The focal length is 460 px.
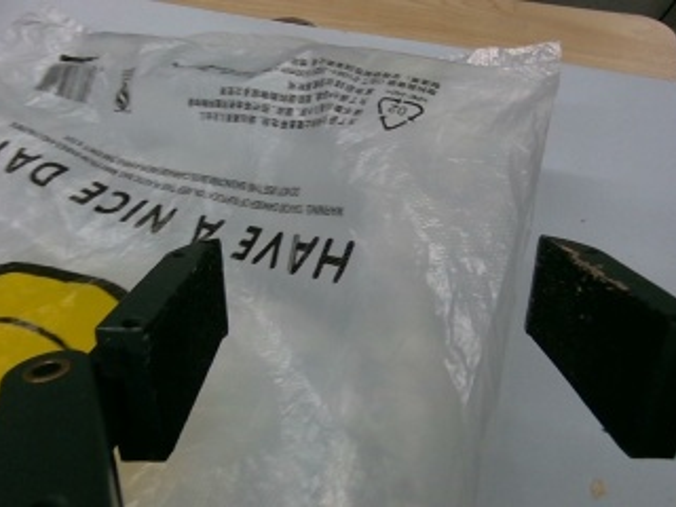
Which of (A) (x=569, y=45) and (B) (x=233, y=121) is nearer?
(B) (x=233, y=121)

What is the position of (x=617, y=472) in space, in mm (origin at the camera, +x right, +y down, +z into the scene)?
(87, 68, 142)

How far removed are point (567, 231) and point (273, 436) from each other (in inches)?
5.73

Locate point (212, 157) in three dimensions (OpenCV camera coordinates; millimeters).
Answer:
(-54, -41, 195)

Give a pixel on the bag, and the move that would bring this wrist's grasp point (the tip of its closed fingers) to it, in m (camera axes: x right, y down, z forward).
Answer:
[311,212], offset (-0.017, -0.021, 0.051)

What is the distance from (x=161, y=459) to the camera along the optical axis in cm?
7.3

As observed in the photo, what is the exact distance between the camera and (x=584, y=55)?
30.4cm

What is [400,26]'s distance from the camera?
13.34 inches

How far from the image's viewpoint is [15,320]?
172mm

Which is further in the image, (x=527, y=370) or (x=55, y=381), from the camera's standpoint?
(x=527, y=370)

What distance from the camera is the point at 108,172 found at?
21.5 centimetres

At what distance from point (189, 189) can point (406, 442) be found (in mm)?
134

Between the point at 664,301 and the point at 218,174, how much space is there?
16.3 cm

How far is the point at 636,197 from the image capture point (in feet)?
0.671

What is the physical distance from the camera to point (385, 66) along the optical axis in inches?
6.76

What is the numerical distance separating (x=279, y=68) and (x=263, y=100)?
0.015 meters

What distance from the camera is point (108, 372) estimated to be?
68 millimetres

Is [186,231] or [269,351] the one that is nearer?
[269,351]
